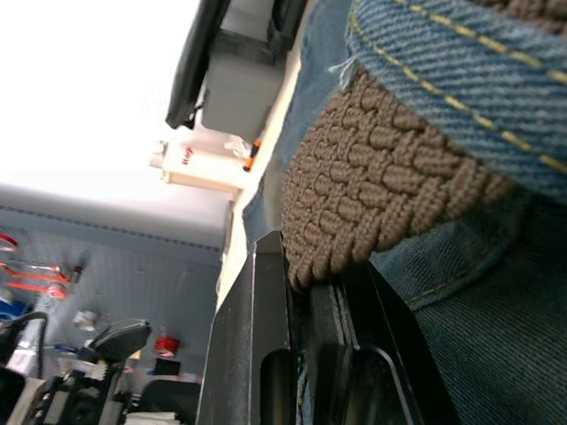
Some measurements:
- ok so the spot at (485, 300) and the spot at (388, 174), which one is further away from the camera in this shot
Answer in a sentence.
- That would be the spot at (485, 300).
- I need to know: is the spot at (333, 286) nearer the camera than the spot at (413, 254) is? True or false?
- True
- How far is it from the spot at (485, 300) over to the spot at (501, 341)? In m, please. Roughly is fine. Tell me briefly.
- About 0.01 m, straight-line.
- How far is the spot at (413, 254) away from the spot at (333, 286)? In m, please. Roughly is fine. Tell me briefly.
- roughly 0.06 m
- Tell me how far into the scene the spot at (501, 341) sits, measured from the camera. In m, please. Roughly is fine. Tell me briefly.
- About 0.08 m.
- distance camera the spot at (542, 373)
In m, please. Roughly is fine. Tell me briefly.
- Depth: 0.07 m.
- Give the depth of the spot at (234, 294) relative to the camera. In m, please. Roughly is fine. Answer in a sentence.
- That's 0.07 m.
